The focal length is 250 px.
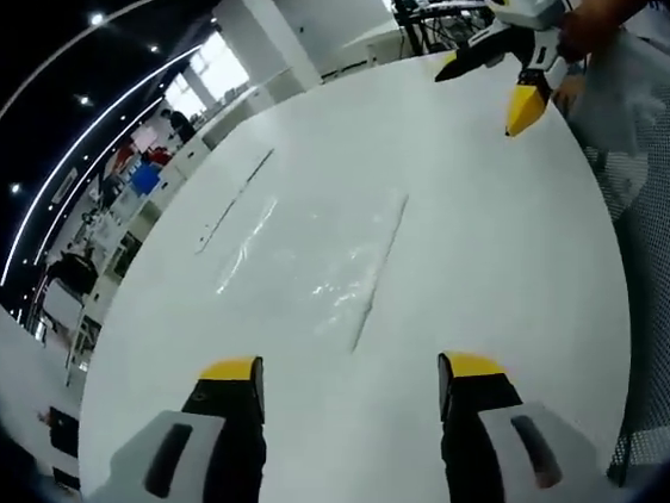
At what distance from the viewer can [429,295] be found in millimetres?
189

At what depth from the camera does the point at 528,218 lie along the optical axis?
0.174 metres

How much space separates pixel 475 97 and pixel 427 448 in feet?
1.547

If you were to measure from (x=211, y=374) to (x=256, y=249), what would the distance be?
27.0cm

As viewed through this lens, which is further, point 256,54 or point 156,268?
point 256,54

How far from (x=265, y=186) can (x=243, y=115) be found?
2862 millimetres

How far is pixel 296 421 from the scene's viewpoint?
0.177 meters

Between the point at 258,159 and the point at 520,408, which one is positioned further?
the point at 258,159

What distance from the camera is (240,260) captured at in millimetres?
349

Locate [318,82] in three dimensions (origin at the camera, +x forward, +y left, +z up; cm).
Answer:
(367.0, 31.7, 289.7)

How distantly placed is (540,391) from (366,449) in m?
0.127

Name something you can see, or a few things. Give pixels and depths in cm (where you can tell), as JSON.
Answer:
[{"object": "white round table", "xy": [497, 252], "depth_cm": 17.7}, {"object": "clear plastic zip bag", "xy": [318, 258]}, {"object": "grey mesh chair", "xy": [664, 252]}]

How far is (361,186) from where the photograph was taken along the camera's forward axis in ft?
1.018

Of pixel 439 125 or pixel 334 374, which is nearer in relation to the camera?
pixel 334 374

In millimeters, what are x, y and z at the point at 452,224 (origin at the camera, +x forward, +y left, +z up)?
(215, -108, 24)

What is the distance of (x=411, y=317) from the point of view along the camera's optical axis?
186mm

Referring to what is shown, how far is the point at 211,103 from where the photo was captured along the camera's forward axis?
14.434 feet

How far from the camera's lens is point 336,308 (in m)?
0.226
